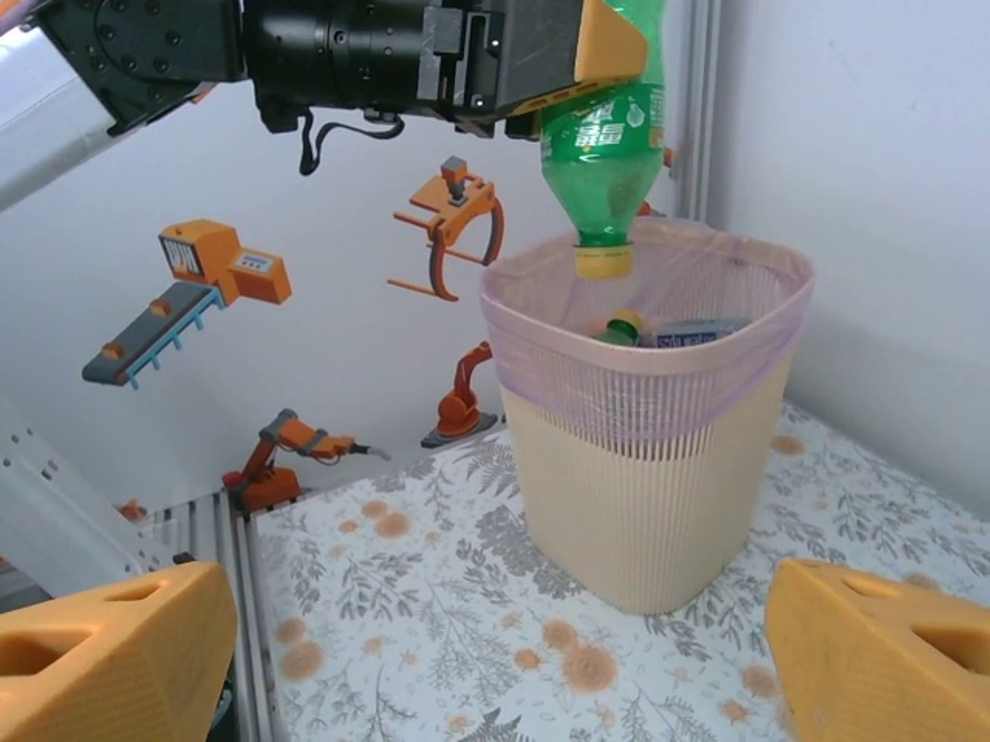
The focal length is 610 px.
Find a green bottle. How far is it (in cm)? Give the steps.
Pixel: (604, 135)
Endpoints: (542, 139), (662, 139)
Apparent span = 662 − 542 = 120 px
Actual span ≈ 5.9 cm
Distance = focal length × actual span / apparent span = 610 × 5.9 / 120 = 30.0 cm
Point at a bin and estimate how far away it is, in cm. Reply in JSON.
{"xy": [641, 444], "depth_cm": 45.3}
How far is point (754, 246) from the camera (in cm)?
56.3
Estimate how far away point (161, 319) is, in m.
0.68
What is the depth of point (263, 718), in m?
0.52
